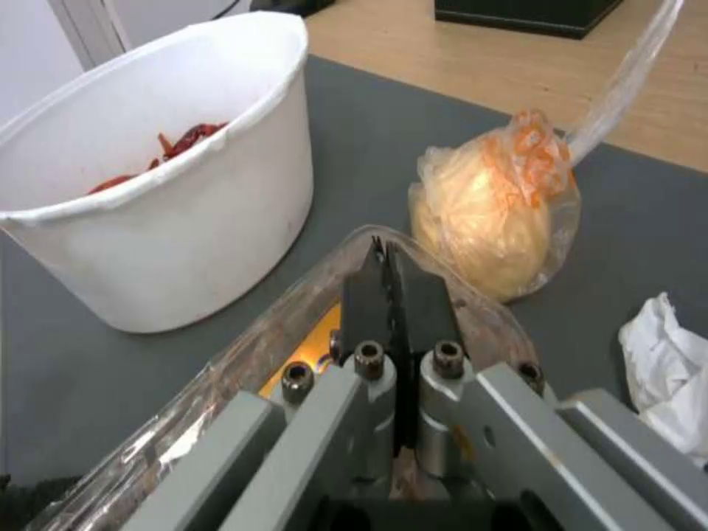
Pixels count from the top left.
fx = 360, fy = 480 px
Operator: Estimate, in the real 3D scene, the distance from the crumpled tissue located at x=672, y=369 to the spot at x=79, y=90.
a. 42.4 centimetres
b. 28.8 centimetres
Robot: a
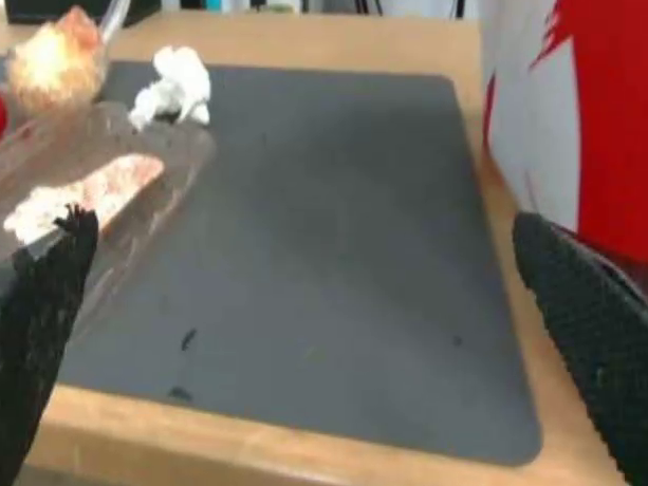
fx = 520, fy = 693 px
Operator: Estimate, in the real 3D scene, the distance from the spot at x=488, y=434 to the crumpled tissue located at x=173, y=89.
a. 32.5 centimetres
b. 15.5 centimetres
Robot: a
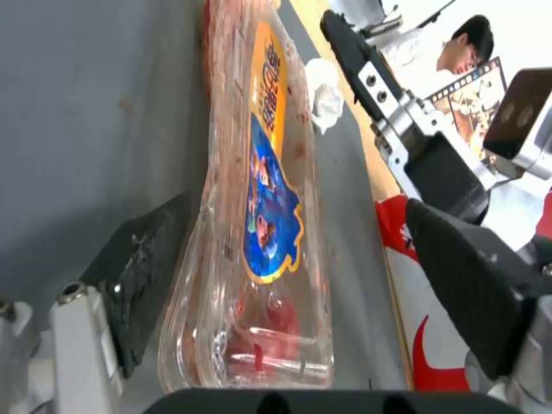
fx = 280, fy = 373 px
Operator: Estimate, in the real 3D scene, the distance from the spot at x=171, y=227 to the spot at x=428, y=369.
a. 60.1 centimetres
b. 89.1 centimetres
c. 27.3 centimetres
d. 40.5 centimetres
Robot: d
